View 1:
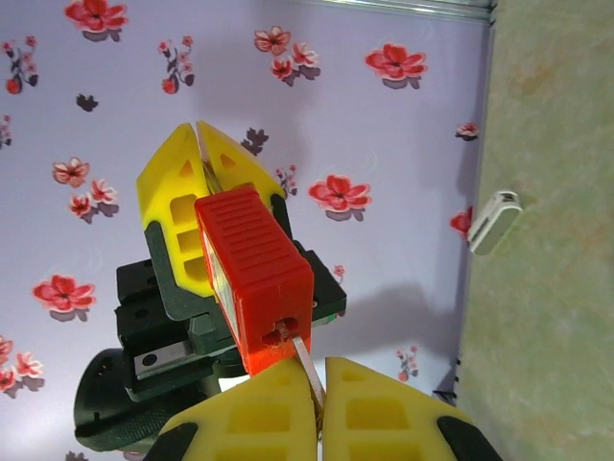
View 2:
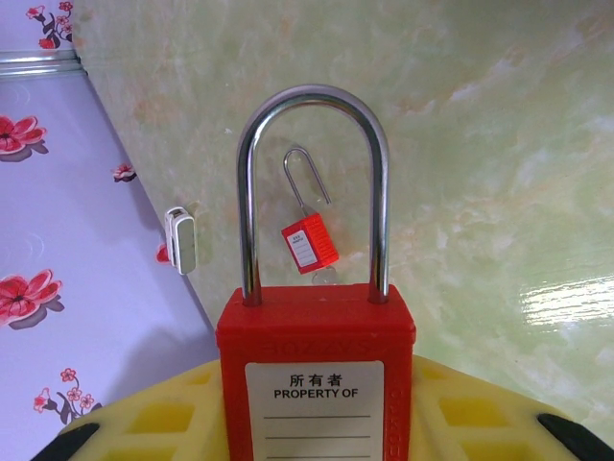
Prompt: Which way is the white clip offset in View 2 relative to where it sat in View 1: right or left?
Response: left

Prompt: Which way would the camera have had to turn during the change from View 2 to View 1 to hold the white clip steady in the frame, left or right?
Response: right

